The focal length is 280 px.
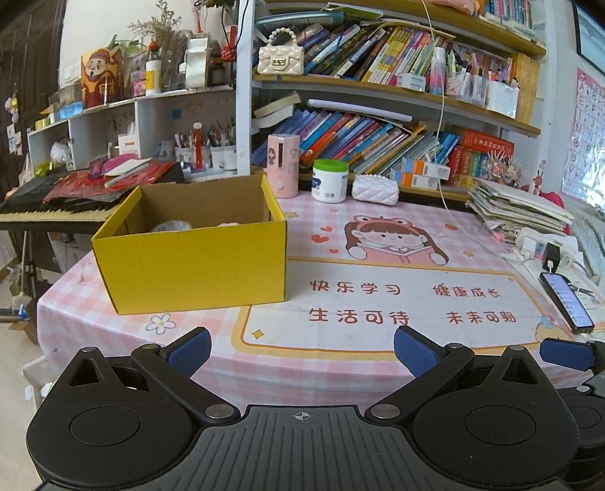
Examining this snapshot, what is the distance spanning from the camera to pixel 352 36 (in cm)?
62.6

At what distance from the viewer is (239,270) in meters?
0.345

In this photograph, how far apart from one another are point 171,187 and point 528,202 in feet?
2.759

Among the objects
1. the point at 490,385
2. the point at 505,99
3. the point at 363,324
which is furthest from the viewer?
the point at 505,99

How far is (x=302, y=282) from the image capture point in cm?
43.3

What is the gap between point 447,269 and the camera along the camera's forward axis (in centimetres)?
49.0

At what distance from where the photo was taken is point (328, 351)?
321 mm

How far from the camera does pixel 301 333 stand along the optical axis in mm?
343

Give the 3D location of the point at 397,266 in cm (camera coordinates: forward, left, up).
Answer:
(49.2, -16.9, -1.0)

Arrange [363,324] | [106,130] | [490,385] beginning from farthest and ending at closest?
[106,130]
[363,324]
[490,385]

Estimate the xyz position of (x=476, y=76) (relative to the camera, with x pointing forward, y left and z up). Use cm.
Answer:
(57.5, -50.1, 53.4)

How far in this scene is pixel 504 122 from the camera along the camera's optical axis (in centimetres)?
65.6

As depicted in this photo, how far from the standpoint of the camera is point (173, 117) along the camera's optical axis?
100.4 centimetres

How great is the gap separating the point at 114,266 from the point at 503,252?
2.559ft

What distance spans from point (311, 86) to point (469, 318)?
787 mm

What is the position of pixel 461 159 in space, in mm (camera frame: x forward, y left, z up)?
(845, -560, 360)

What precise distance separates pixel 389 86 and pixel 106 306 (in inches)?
33.10

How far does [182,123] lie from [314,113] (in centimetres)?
61.0

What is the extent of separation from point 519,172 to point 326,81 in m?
0.738

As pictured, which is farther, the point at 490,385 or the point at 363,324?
the point at 363,324

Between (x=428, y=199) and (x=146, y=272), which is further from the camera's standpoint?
(x=428, y=199)

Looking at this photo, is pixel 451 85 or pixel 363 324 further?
pixel 451 85

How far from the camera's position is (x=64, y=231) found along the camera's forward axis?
1.978 ft
